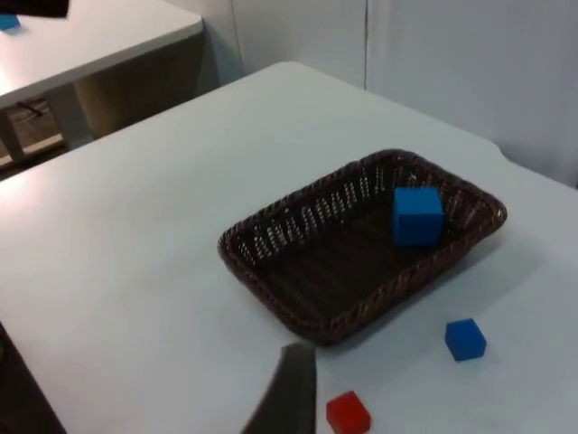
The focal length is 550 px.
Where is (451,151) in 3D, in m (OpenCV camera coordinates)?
(0.245, -0.122, 0.830)

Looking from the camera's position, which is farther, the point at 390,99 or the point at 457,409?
the point at 390,99

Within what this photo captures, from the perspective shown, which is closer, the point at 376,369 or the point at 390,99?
the point at 376,369

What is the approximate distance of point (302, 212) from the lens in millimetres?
665

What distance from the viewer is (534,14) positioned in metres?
0.69

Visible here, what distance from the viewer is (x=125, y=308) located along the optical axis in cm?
63.6

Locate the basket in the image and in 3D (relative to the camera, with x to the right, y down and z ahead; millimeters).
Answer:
[298,227], at (13, -6, 669)

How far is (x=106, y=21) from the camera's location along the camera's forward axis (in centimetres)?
133.3

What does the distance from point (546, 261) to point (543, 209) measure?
0.326ft

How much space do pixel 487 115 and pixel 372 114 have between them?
188 mm

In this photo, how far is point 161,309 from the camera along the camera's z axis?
630 millimetres

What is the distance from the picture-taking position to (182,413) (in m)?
0.53

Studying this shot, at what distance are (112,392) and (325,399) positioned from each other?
0.21 m

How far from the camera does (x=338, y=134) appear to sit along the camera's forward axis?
0.89m

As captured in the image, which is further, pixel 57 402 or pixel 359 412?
pixel 57 402

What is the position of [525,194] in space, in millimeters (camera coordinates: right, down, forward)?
(316, -50, 739)

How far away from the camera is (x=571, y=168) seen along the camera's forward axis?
76.4cm

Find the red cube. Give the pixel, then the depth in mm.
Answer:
[348,413], 488 mm
